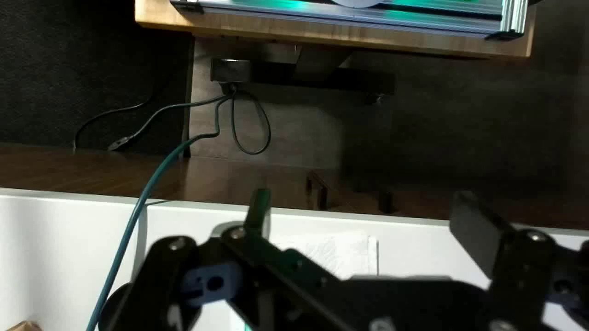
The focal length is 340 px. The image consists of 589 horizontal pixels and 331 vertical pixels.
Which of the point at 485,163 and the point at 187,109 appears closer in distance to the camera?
the point at 187,109

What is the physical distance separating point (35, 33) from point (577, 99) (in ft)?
6.50

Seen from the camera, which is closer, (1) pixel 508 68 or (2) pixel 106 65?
(2) pixel 106 65

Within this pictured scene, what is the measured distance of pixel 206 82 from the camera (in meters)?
1.20

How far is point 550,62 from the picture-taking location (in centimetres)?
130.1

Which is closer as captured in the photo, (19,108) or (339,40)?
(339,40)

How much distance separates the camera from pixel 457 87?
1280 mm

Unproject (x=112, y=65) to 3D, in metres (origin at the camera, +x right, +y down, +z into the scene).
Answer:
(-0.626, -0.345, 1.148)

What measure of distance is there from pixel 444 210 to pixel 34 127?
129.3 centimetres

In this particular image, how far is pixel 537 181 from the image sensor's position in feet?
4.39

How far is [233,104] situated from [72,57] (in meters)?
0.55

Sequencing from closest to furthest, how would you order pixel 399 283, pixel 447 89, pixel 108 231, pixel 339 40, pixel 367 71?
pixel 399 283 < pixel 108 231 < pixel 339 40 < pixel 367 71 < pixel 447 89

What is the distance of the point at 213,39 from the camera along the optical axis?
1.18 metres

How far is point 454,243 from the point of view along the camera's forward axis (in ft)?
1.42

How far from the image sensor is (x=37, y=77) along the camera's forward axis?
1135 mm

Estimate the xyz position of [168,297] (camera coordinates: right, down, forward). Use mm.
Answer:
(-33, 33, 86)

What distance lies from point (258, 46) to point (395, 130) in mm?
588

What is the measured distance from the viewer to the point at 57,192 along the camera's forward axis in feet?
1.34

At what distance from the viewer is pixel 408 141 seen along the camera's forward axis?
128.3 cm

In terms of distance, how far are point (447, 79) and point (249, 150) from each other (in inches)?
31.05

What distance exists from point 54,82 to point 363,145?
1.09 metres

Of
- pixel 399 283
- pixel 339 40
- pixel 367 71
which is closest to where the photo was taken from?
pixel 399 283

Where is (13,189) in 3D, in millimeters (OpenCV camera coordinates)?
(-340, 27, 405)
